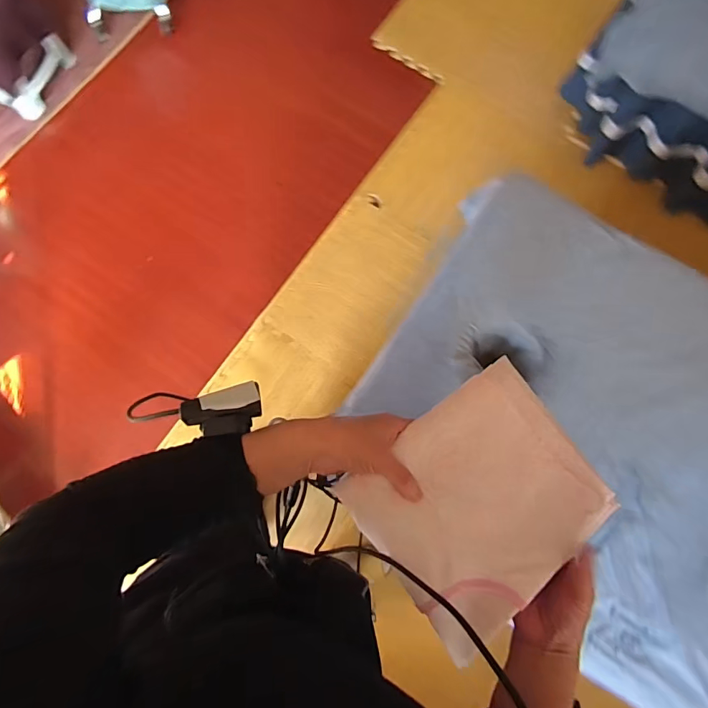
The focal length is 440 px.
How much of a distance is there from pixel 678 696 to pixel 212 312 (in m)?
1.375

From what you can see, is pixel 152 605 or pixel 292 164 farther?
pixel 292 164

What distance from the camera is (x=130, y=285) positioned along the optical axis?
56.73 inches

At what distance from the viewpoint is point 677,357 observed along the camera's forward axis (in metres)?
0.766

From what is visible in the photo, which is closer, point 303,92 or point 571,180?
point 303,92

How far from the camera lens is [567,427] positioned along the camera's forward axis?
774mm

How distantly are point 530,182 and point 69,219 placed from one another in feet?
4.781

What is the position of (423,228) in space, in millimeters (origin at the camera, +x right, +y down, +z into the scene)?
(238, -430, 1515)

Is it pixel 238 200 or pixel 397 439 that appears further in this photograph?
pixel 238 200

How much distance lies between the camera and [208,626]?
0.428m

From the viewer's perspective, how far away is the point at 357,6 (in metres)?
1.646

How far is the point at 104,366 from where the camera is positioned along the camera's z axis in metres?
1.377

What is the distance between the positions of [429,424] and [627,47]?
140.2 cm

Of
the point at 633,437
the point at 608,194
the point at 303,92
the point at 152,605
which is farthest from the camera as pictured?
the point at 608,194

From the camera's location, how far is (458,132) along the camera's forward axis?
1563 millimetres

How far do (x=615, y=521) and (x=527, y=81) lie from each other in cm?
140.0

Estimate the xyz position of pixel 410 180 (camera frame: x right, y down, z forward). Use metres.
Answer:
(0.200, -0.609, 1.544)

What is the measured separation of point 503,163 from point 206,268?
1082mm

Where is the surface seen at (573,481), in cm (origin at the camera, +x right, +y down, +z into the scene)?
(22.8, 13.3, 45.7)

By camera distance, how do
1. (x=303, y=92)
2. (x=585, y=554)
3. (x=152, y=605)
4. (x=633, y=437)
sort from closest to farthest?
(x=585, y=554) < (x=152, y=605) < (x=633, y=437) < (x=303, y=92)

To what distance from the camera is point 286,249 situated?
4.822 feet

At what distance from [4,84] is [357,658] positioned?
6.600 ft

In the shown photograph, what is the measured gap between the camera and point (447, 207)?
60.19 inches
